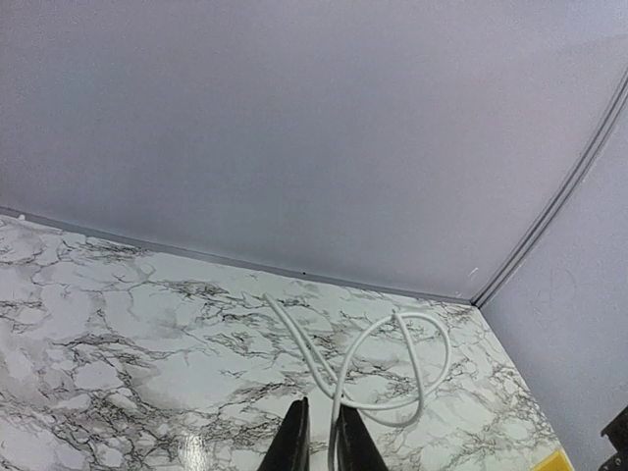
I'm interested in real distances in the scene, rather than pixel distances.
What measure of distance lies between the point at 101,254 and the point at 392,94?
0.518 meters

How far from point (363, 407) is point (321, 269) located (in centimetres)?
30.0

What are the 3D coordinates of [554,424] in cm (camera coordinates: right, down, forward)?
(53.4, 41.4, 54.4)

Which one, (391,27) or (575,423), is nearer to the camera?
(391,27)

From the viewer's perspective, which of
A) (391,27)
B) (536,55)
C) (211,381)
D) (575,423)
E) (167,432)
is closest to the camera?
(167,432)

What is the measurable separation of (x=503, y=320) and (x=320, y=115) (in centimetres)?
71.6

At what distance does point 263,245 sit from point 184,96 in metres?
0.293

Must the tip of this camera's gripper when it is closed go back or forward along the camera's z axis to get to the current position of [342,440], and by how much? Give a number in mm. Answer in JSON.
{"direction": "back", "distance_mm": 23}

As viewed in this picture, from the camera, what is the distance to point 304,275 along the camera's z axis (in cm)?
63.3

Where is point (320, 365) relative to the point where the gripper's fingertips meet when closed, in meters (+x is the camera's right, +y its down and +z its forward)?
(-0.001, 0.129, 0.374)

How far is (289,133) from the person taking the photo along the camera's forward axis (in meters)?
0.479

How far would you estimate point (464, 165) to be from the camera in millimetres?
585

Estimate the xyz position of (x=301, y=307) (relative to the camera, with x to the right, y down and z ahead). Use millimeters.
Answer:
(-31, 110, 551)

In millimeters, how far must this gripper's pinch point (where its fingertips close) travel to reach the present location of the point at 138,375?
335

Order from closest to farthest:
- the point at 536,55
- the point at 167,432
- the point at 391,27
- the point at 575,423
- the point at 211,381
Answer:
1. the point at 167,432
2. the point at 211,381
3. the point at 391,27
4. the point at 536,55
5. the point at 575,423

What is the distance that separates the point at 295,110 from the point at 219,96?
11.3cm

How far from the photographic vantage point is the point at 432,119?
1.686 feet

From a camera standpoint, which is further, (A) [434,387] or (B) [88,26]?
(A) [434,387]

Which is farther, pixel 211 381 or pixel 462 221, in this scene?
pixel 462 221

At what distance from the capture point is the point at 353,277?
27.66 inches

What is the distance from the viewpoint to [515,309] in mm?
771

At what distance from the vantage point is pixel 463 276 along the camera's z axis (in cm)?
79.4

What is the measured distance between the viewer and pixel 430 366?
0.561 meters

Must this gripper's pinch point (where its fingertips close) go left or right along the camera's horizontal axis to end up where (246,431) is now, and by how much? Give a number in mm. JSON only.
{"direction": "left", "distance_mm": 86}

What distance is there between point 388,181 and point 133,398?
0.509 m

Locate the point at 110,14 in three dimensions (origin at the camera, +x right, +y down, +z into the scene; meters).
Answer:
(-0.279, -0.302, 0.307)

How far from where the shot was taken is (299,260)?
0.633m
